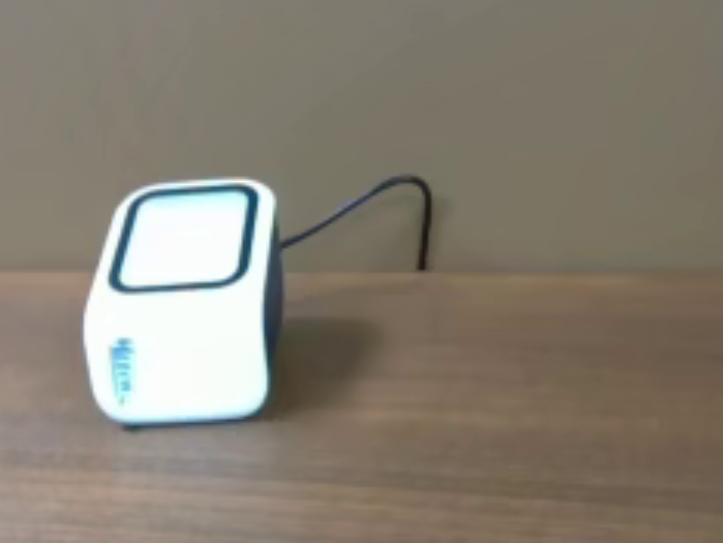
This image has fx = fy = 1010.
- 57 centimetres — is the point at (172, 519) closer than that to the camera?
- Yes
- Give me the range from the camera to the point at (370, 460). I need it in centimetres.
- 45.7 centimetres
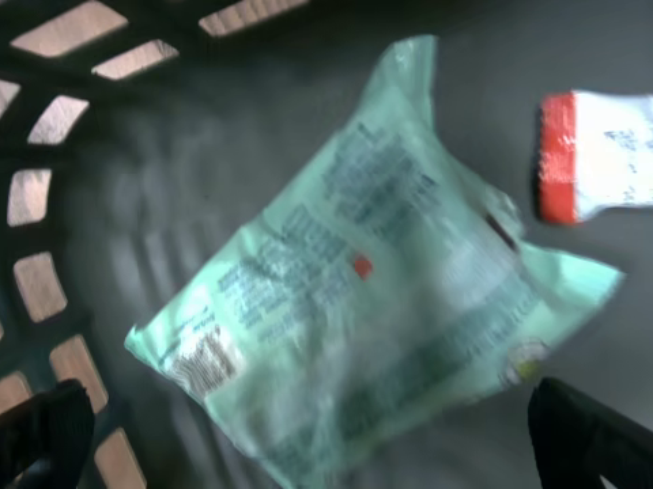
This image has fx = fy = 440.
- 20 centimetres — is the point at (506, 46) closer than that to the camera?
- Yes
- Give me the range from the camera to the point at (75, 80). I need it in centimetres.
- 11.0 centimetres
